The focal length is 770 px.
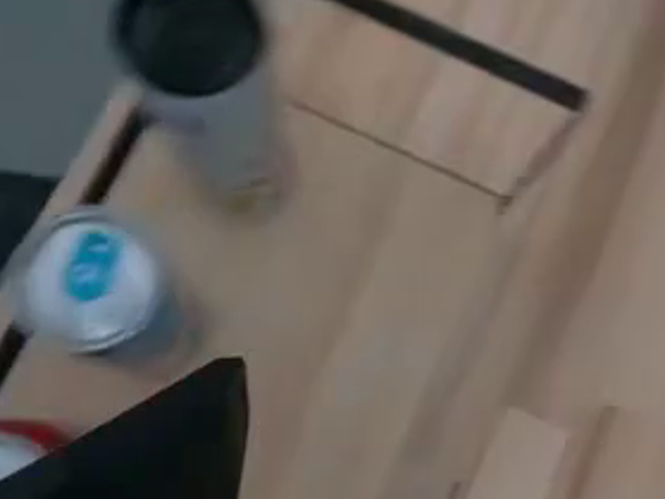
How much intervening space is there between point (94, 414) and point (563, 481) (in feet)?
0.858

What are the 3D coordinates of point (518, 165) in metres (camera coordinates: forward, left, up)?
(0.484, -0.119, 0.053)

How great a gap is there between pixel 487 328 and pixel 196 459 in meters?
0.393

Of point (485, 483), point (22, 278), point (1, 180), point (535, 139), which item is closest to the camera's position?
point (22, 278)

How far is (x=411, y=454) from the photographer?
0.440 meters

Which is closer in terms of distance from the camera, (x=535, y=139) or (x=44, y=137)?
(x=535, y=139)

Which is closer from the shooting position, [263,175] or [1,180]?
[263,175]

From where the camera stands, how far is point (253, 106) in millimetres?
296

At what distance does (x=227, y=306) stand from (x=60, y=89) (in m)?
1.086

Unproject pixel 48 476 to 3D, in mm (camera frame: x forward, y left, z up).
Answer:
(70, 24, -20)

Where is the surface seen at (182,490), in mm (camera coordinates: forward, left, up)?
(77, 15, -24)

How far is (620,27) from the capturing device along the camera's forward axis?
509 mm

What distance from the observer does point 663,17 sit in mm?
512

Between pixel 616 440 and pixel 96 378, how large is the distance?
0.294 metres

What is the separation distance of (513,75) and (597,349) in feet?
0.724

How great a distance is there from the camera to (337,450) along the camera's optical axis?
39.6cm

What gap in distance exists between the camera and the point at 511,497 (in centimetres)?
43.4

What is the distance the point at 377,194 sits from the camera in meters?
0.429

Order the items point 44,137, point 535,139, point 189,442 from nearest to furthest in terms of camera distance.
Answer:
point 189,442
point 535,139
point 44,137

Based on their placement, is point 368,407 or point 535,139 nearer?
point 368,407

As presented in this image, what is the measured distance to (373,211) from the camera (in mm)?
427

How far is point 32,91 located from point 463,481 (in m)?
1.173

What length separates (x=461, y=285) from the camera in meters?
0.418
